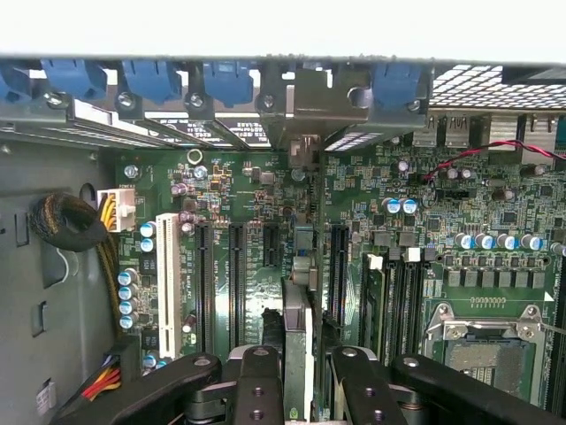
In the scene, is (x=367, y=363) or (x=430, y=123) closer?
(x=367, y=363)

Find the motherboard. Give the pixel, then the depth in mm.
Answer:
(265, 203), 210 mm

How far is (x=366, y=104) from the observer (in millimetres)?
98

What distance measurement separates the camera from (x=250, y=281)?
215mm

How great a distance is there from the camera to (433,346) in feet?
0.717

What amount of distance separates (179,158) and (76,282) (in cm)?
8.8

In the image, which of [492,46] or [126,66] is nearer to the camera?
[492,46]

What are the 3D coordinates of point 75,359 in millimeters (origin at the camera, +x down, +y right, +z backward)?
(76, -110, -184)

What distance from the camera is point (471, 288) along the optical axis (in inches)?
8.46

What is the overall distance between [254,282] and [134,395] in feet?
0.438

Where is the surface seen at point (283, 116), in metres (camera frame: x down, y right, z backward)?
(-0.029, 0.000, -0.100)

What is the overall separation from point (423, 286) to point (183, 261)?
0.148 m

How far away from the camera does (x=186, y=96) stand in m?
0.097

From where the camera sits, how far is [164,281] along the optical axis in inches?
8.07

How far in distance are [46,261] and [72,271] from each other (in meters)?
0.014

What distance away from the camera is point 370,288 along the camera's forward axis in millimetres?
208

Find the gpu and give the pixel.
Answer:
[300,328]

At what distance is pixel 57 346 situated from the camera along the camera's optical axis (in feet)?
0.558

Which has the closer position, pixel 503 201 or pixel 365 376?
pixel 365 376
